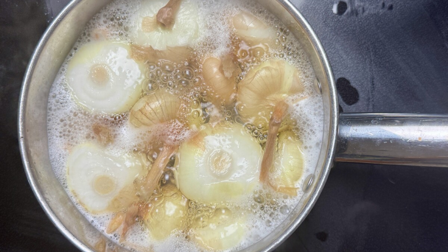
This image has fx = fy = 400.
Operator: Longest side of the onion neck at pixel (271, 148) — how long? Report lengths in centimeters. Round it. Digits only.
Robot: 5
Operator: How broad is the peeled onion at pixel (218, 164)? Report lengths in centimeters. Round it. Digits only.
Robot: 6
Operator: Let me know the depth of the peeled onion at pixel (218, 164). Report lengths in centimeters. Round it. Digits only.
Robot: 24
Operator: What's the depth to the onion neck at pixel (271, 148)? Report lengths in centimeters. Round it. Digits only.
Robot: 24
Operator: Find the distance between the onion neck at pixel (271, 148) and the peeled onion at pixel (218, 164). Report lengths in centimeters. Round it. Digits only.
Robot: 3
